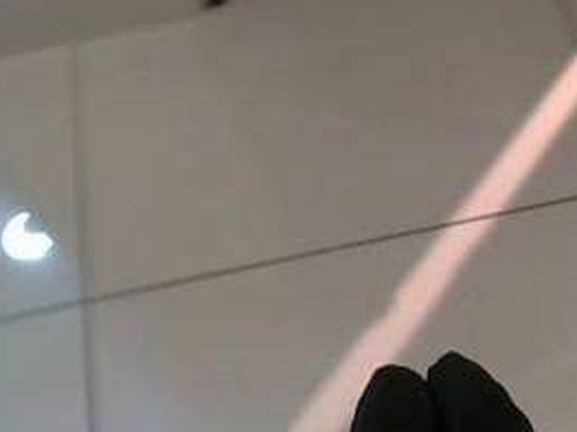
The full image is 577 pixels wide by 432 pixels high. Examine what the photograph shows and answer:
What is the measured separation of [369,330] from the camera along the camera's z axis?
82.2 centimetres

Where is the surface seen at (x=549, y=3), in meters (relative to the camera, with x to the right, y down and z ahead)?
(0.289, -0.233, 0.989)

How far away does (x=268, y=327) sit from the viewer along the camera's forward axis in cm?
83.8

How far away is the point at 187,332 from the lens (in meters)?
0.850

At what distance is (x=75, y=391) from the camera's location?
2.753 feet

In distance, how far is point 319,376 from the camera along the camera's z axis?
0.807m

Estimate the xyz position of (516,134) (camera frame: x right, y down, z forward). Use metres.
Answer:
(0.233, -0.081, 0.905)

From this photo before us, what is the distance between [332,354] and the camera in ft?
2.674

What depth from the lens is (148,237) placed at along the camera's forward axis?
2.984ft

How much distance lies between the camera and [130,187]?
0.946m

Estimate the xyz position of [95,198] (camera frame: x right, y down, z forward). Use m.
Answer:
(-0.196, -0.015, 0.945)

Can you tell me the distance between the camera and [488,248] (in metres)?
0.845
